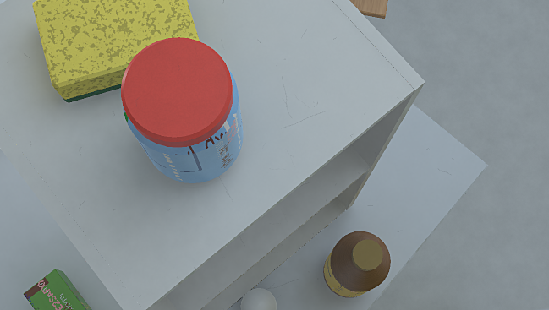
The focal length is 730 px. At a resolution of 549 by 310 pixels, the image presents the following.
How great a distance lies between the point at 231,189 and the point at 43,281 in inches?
19.20

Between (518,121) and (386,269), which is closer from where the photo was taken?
(386,269)

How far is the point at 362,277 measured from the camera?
2.479 ft

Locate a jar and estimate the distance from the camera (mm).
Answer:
[183, 109], 377 mm

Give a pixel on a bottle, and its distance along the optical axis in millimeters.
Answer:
(356, 264), 728 millimeters

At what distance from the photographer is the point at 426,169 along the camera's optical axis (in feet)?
3.088

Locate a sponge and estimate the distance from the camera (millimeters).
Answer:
[109, 29], 459 millimeters

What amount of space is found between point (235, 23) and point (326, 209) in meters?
0.462

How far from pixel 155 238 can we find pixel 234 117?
0.108 metres

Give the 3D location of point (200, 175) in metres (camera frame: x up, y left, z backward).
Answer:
(-0.012, 0.044, -0.442)

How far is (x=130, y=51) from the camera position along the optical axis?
0.455 meters

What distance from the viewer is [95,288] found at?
35.55 inches

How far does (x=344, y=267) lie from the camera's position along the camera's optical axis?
76.2 cm

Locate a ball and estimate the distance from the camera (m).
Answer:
(258, 306), 0.856 m

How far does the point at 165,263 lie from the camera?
455 mm

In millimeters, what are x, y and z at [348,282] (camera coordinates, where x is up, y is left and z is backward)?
(-134, -78, -770)

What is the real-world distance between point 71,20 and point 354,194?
1.487ft

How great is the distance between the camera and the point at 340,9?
1.631 ft

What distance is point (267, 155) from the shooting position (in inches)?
18.57
